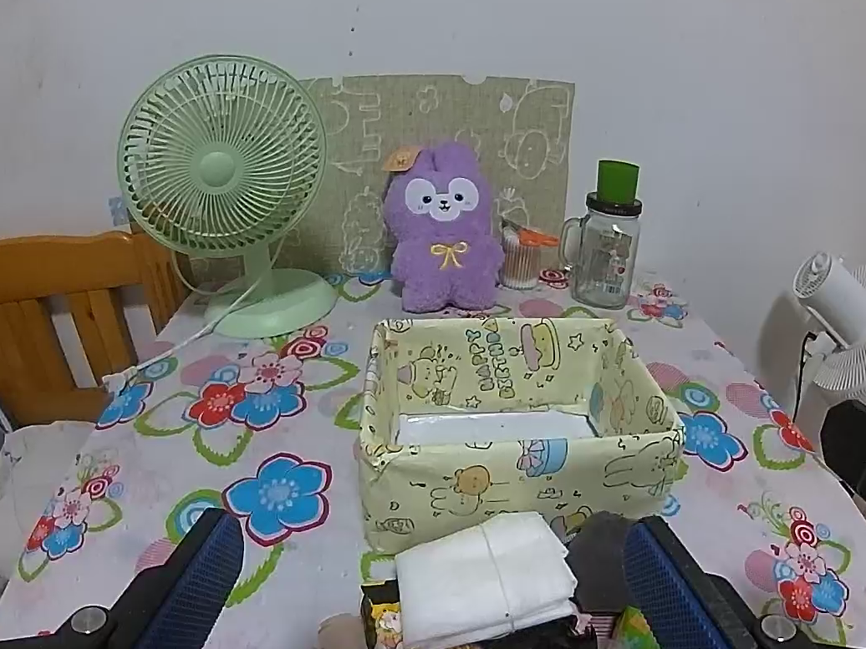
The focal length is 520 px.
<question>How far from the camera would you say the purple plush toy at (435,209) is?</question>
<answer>23.4in</answer>
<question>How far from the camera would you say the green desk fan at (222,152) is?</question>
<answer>16.5in</answer>
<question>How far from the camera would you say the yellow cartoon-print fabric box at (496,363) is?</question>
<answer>16.2in</answer>
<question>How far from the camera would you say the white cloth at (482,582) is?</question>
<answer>9.5in</answer>
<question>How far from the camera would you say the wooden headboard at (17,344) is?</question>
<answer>27.8in</answer>
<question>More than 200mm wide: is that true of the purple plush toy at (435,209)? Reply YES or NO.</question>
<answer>NO</answer>
